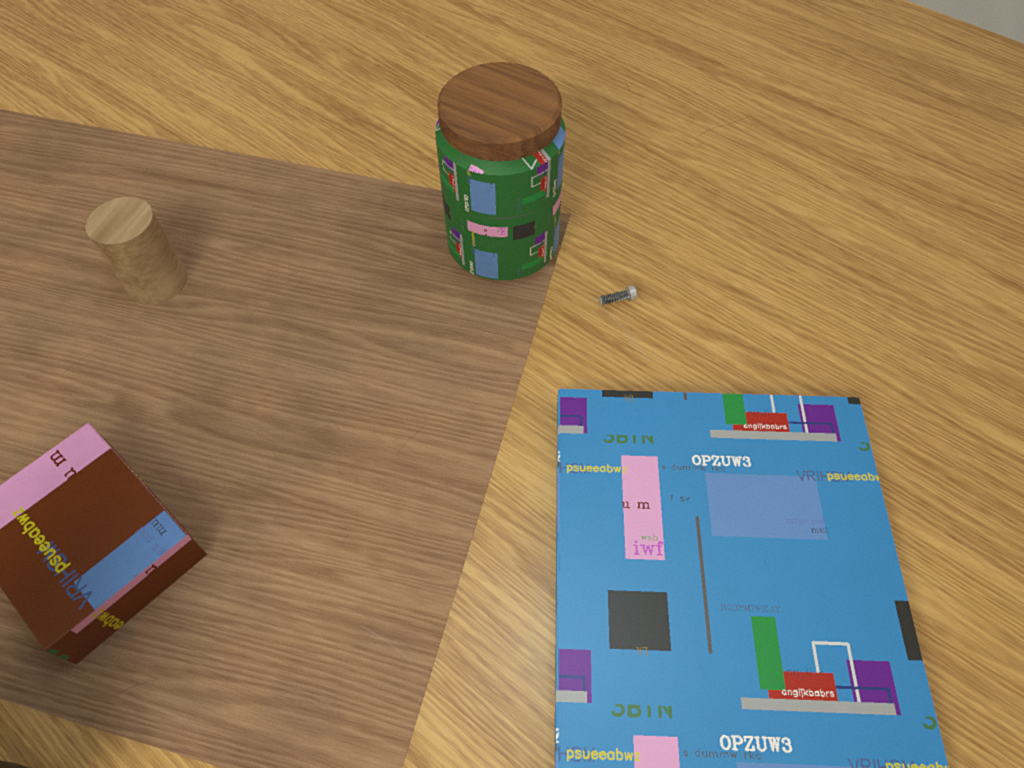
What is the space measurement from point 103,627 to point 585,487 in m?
0.23

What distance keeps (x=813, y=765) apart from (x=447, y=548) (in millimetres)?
186

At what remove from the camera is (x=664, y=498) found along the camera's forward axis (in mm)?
375

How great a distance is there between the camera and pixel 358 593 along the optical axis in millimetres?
365

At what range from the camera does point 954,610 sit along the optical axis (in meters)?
0.36

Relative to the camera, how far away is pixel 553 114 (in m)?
0.39

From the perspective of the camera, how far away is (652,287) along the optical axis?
467 millimetres

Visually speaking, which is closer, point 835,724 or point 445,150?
point 835,724

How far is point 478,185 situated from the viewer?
39.9 centimetres

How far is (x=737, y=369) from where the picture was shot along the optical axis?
434mm

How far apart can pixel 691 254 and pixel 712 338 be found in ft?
0.22

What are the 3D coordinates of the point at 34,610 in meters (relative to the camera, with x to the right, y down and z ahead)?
(-0.212, 0.100, 0.333)

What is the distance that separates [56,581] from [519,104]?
318 mm

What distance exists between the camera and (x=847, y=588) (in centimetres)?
35.0

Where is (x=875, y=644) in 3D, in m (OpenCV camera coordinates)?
(0.163, 0.117, 0.337)
